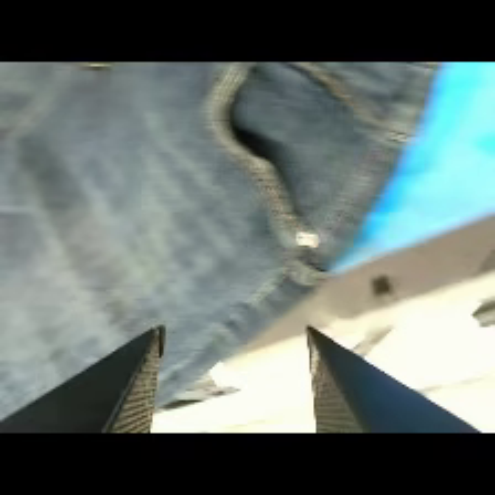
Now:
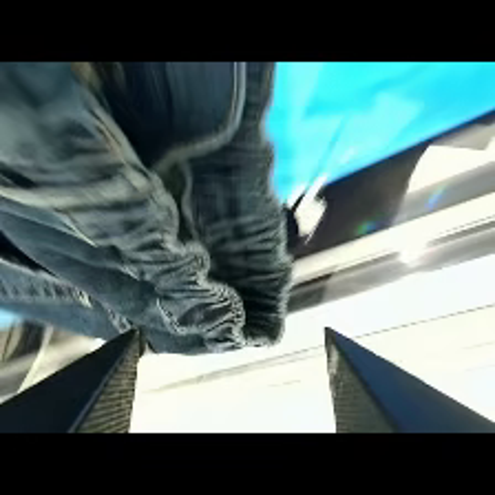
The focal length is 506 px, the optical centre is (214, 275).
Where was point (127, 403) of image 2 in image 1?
on the gripper
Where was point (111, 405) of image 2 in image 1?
on the gripper
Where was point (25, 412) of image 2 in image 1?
on the gripper
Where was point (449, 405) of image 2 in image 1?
on the gripper
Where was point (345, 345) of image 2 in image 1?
on the gripper
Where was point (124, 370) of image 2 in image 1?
on the gripper
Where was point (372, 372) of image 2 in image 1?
on the gripper
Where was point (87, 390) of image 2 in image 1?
on the gripper
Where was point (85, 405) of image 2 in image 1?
on the gripper
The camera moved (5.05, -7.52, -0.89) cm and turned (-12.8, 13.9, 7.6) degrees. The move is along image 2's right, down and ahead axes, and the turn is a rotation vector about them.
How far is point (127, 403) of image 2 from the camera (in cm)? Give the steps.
Match in image 1: it moves with the camera, so can't triangulate
Depth by eye ~ 14.8 cm
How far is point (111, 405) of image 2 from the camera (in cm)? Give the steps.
Match in image 1: it moves with the camera, so can't triangulate
Depth by eye ~ 13.5 cm
